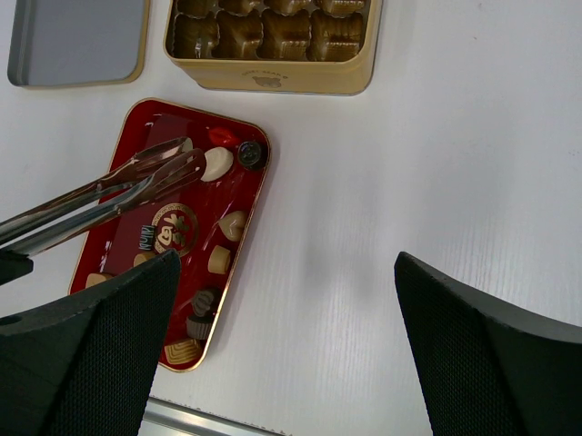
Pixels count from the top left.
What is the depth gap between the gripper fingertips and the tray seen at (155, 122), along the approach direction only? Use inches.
9.3in ahead.
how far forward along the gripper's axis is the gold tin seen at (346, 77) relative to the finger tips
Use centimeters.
The gold tin seen at (346, 77): 19.3cm.
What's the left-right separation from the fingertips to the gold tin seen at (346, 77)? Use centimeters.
It comes to 4.6cm to the right.
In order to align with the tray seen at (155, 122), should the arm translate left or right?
Left for the tray seen at (155, 122).
